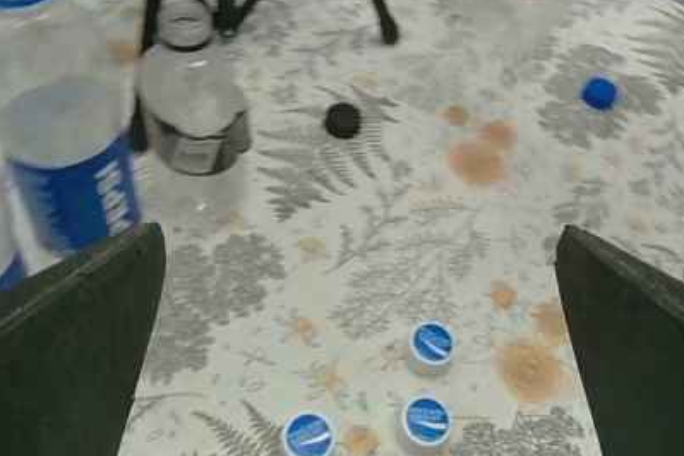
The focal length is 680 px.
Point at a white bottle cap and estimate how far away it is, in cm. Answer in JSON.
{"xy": [306, 450], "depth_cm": 35.5}
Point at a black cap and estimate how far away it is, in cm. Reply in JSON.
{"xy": [343, 119], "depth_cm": 53.2}
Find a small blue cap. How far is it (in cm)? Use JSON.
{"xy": [599, 93], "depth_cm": 59.3}
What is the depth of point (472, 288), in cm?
45.2
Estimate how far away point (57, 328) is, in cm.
10.0
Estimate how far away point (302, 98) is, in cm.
55.7
